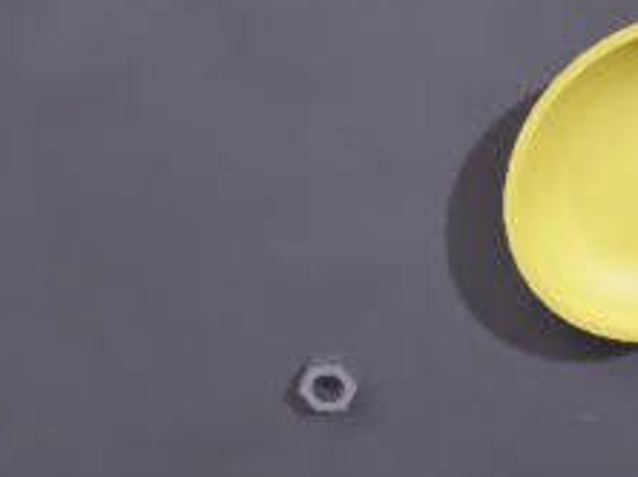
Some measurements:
Input: I want to know how far the nut seen at 329,395 is from pixel 354,50.
Output: 105 mm.
Input: Find the real distance, not the image one, between pixel 426,403 and pixel 475,50.
Output: 110 mm.
Input: distance camera pixel 354,50
Output: 204 mm.
